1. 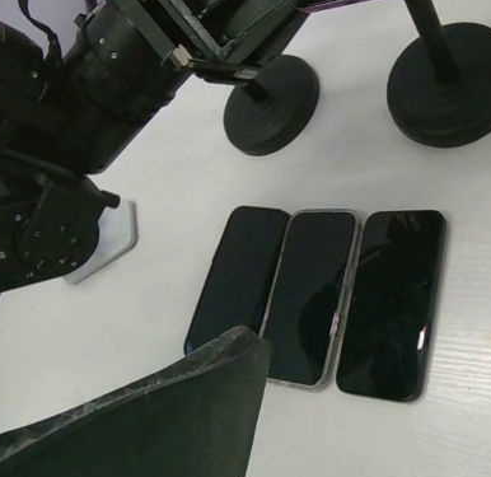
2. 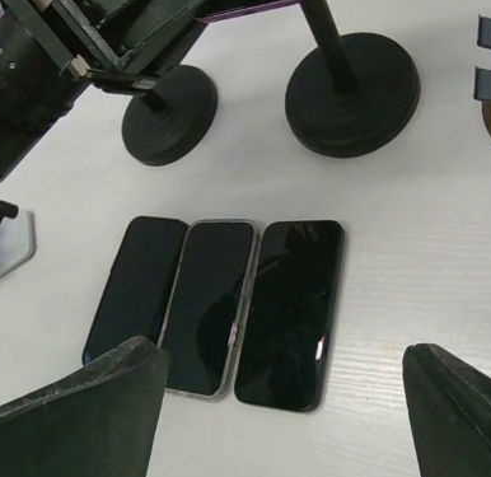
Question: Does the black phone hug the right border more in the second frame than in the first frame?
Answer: no

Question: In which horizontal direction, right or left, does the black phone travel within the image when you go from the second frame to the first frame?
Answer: right

